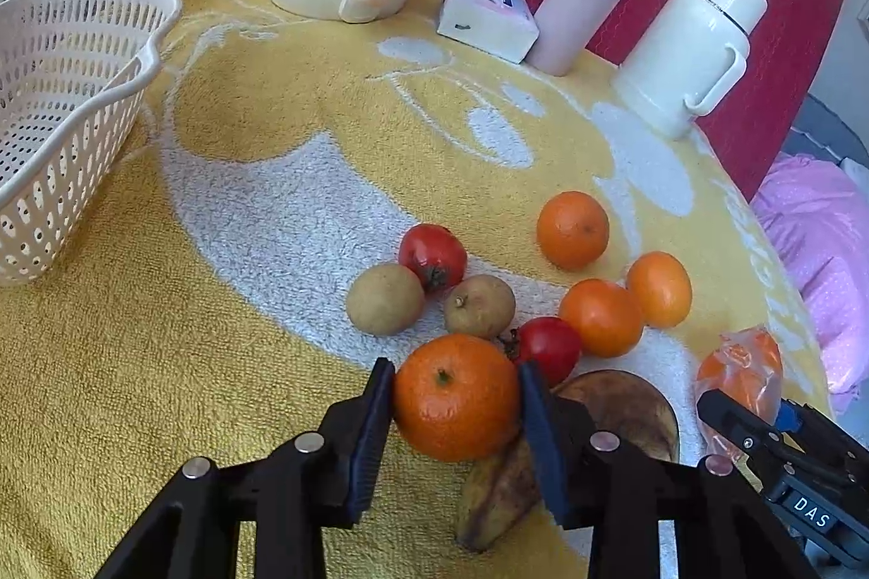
Query: Tell me the distance between the camera and the kiwi at (386, 298).
Result: 0.133 m
Query: The kiwi at (386, 298) width?
Result: 0.028 m
Query: Quick check: width of the large orange at (456, 387)?
Result: 0.035 m
